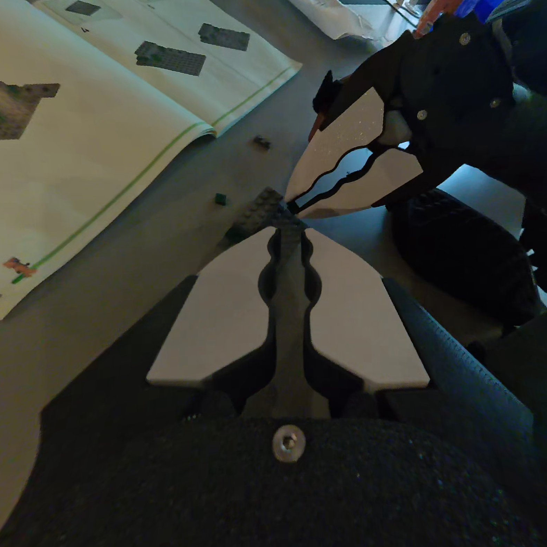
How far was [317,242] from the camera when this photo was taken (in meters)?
0.112

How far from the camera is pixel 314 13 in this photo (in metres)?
0.381

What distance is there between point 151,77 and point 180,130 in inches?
3.27

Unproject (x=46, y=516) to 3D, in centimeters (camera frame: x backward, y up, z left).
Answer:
(-5.0, -3.7, 3.5)

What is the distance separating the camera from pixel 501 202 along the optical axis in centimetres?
38.3

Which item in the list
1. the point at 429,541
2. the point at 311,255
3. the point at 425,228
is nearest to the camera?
the point at 429,541

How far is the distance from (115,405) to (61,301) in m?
0.123

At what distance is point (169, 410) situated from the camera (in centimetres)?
6.2

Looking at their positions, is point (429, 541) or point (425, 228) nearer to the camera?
point (429, 541)

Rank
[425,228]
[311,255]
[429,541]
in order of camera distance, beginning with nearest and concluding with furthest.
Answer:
[429,541]
[311,255]
[425,228]

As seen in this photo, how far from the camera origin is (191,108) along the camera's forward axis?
0.780 ft

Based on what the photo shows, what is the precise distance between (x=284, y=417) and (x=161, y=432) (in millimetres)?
132

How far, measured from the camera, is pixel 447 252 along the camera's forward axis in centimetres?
25.8

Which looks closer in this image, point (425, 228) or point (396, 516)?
point (396, 516)

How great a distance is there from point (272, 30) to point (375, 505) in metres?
0.485

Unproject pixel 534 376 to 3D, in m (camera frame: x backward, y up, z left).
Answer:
(-0.179, -0.066, -0.173)

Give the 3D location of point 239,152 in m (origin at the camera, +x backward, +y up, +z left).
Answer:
(-0.244, 0.110, 0.029)

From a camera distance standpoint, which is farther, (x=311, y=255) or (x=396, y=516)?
(x=311, y=255)

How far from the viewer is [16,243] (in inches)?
6.21

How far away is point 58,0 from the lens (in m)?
0.234

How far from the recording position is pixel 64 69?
0.189 metres

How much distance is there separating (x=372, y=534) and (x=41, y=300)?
175 millimetres

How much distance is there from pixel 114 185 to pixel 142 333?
0.467ft
